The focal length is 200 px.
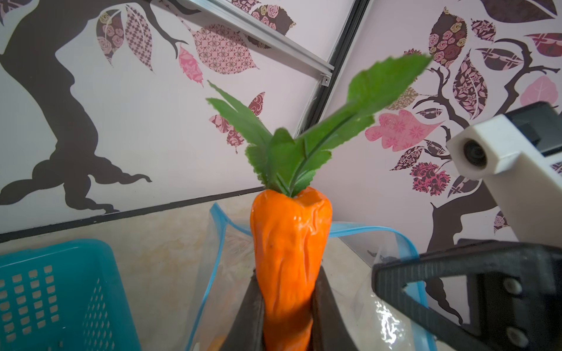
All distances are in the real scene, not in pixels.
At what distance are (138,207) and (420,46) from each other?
80.1cm

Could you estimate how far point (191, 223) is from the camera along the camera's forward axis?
46.7cm

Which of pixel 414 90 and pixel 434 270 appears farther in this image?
pixel 414 90

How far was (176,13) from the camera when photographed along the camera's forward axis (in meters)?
0.345

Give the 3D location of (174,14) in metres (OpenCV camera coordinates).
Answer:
(-0.189, -0.269, 0.344)

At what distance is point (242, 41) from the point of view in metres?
0.444

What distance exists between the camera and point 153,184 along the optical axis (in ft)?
1.558

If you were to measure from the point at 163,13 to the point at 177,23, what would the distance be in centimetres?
2.3

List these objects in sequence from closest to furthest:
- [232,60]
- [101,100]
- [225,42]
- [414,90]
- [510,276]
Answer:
1. [510,276]
2. [101,100]
3. [225,42]
4. [232,60]
5. [414,90]

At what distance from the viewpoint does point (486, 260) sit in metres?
0.104

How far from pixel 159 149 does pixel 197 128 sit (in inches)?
3.78

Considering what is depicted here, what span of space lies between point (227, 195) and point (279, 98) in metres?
0.327

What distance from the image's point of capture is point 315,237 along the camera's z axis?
73mm

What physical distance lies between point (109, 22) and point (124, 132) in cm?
17.4

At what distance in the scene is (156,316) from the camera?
1.002 ft

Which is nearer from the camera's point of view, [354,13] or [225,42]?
[225,42]

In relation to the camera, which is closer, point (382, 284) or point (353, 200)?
point (382, 284)

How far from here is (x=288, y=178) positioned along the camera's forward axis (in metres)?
0.081

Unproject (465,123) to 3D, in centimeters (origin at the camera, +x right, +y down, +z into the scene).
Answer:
(43.5, -11.4, 45.3)

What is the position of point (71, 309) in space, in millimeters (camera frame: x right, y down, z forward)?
(-263, 157, 260)

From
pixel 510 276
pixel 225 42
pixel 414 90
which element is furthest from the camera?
pixel 414 90

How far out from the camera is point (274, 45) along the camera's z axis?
1.456 ft

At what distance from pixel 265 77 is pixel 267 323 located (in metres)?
0.561
